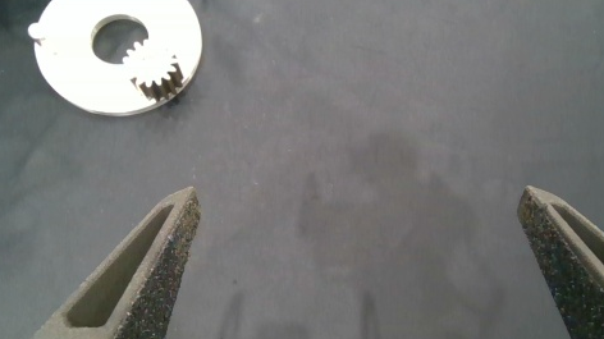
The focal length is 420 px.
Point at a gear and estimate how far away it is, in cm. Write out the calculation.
Position in the image: (156, 78)
Opposite edges: (137, 87), (171, 53)
Size in the image = √((171 - 137)² + (87 - 53)²) = 48 px
Real size ≈ 4.0 cm
Distance = focal length × real size / size in the image = 420 × 4.0 / 48 = 35.0 cm
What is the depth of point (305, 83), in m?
0.37
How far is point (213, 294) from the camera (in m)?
0.33
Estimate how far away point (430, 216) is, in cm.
35.5
